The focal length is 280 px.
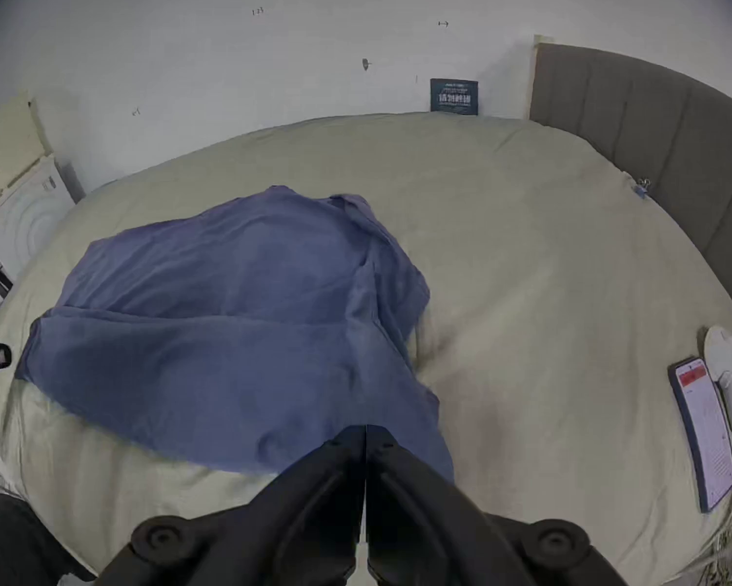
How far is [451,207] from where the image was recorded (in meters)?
0.328

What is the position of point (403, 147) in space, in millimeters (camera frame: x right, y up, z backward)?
(75, 290, -504)

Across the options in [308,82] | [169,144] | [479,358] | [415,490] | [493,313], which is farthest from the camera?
[169,144]

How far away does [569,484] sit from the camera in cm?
12.5

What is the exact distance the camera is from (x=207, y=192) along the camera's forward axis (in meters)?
0.464

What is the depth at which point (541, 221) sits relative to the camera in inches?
11.58

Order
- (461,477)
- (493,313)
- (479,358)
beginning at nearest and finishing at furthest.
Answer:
(461,477) → (479,358) → (493,313)

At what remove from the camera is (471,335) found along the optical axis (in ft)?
0.691

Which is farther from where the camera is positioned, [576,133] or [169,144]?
[169,144]

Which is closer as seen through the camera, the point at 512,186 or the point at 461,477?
the point at 461,477

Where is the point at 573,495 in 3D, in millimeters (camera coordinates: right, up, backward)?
(143, -136, -118)

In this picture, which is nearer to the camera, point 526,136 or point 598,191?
point 598,191

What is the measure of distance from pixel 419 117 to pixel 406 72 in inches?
8.98

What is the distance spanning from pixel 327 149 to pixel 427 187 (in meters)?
0.290

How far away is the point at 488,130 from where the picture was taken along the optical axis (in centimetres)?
59.1

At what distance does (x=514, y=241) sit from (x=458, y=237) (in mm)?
64

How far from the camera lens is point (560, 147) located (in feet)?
1.529

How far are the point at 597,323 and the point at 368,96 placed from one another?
3.206ft

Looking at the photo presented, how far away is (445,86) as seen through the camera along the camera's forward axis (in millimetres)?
787

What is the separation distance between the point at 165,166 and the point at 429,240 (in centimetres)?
105.7

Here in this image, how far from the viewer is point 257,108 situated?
83.4cm

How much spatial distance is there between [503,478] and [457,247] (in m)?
0.217

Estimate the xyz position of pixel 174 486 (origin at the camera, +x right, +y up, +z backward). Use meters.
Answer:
(-0.153, -0.151, -0.149)
